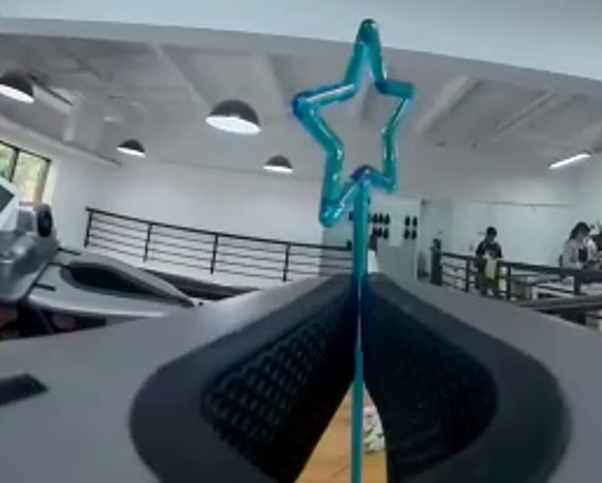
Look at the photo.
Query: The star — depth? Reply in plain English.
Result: It's 6.55 m away.
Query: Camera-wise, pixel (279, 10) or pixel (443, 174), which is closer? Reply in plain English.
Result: Pixel (279, 10) is closer.
